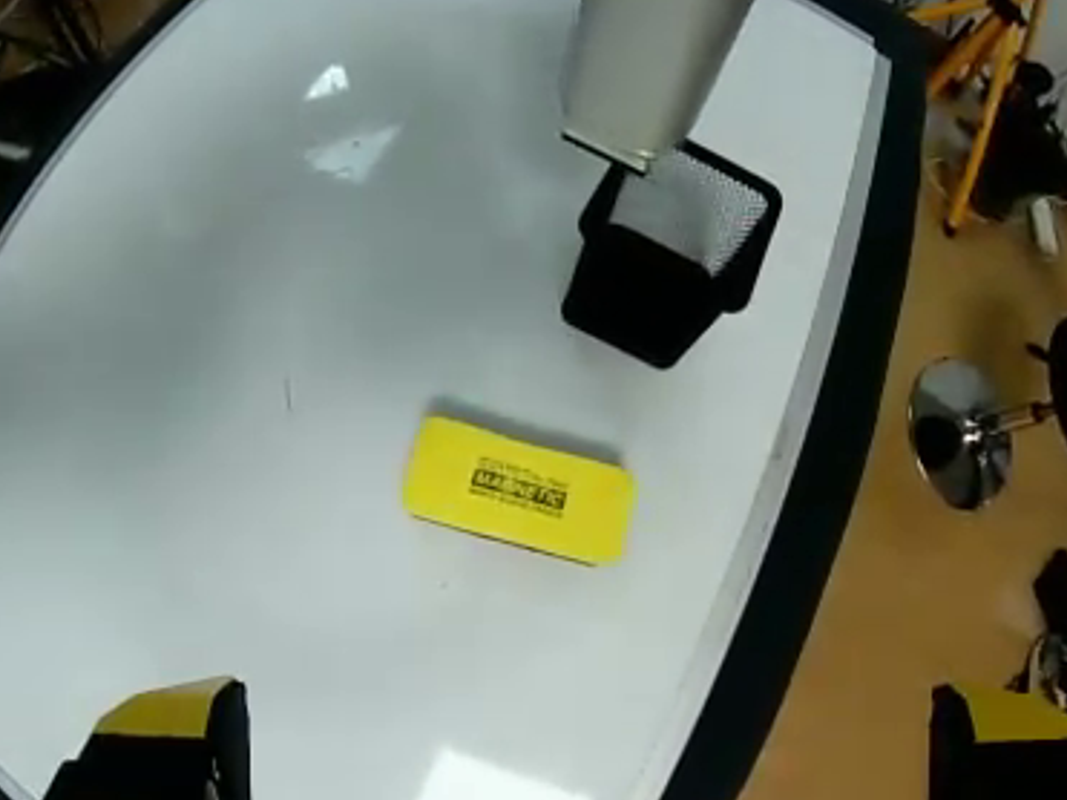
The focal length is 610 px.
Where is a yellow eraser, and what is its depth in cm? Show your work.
Position in the image: (481, 482)
Edge pixels: (413, 462), (628, 523)
Size in the image = √((628 - 413)² + (523 - 462)²) = 223 px
Physical size ≈ 10.7 cm
Depth = focal length × physical size / size in the image = 610 × 10.7 / 223 = 29.3 cm
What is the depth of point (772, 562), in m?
0.33
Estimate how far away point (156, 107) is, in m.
0.32
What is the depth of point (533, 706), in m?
0.29
